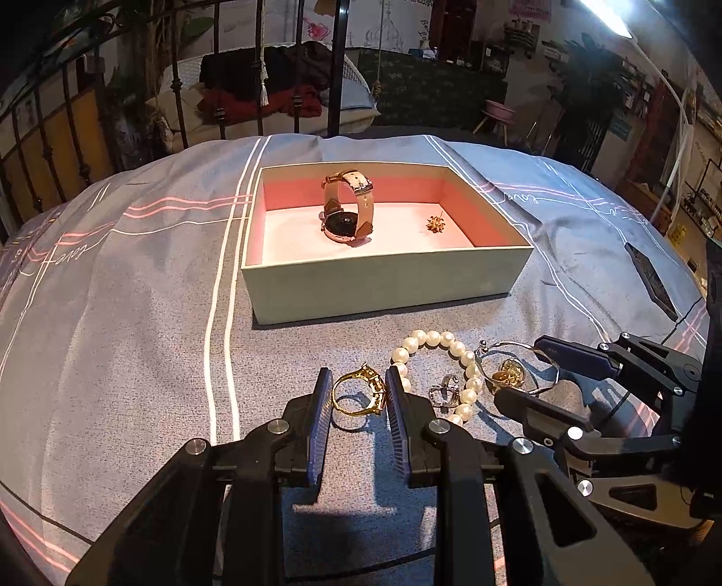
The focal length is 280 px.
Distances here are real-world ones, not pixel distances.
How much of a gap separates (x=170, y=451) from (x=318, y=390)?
0.308ft

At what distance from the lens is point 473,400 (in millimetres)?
139

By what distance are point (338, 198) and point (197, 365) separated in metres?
0.19

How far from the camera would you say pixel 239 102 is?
923mm

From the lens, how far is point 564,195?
377 mm

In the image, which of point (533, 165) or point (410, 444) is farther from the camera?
point (533, 165)

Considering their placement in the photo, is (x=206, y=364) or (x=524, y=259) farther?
(x=524, y=259)

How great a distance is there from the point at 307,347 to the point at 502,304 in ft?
0.49

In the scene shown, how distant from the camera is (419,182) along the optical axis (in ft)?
0.90

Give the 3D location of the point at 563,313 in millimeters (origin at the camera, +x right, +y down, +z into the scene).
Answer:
(169, 8, 186)

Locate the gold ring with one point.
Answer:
(358,396)

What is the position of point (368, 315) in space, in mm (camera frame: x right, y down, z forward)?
(5, 8, 182)

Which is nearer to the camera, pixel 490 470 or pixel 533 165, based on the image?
pixel 490 470

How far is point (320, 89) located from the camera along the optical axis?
3.702ft

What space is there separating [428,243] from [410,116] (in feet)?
8.17

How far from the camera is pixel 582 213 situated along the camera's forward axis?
32.9 cm

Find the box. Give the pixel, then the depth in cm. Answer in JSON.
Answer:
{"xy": [383, 284], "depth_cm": 16.6}

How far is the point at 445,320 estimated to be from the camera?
0.607ft

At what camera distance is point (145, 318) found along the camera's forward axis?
15.4 cm
